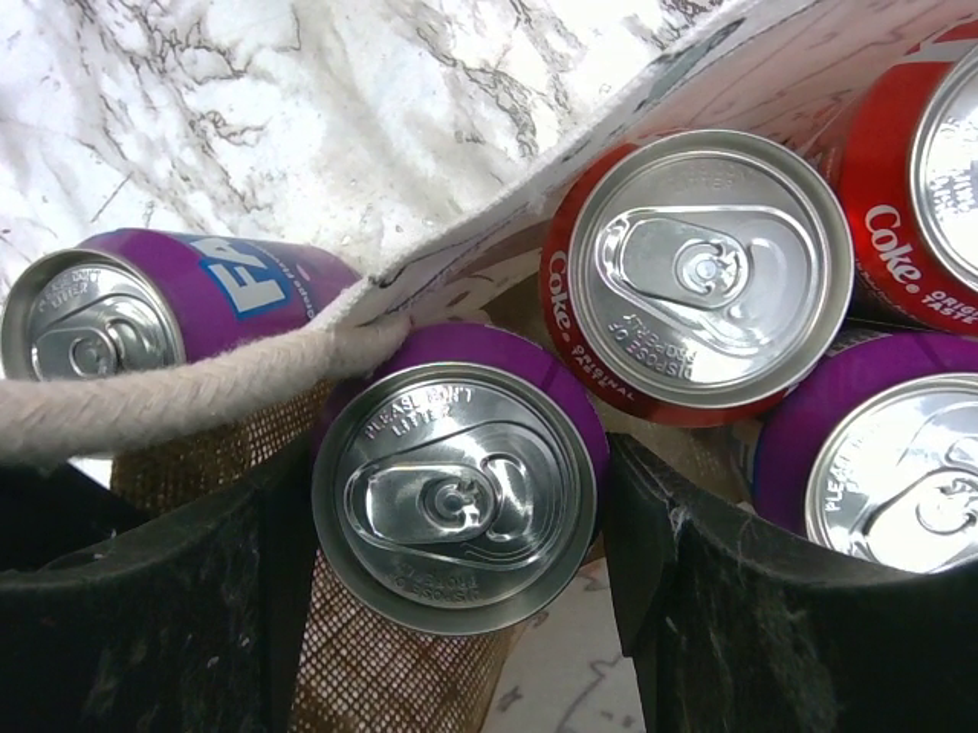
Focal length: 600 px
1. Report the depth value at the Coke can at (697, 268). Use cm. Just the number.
12
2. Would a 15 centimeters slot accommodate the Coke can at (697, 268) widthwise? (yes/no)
Yes.
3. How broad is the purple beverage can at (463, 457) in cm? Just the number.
5
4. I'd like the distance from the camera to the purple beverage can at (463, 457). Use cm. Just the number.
11
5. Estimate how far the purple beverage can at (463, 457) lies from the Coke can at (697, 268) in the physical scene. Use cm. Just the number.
6
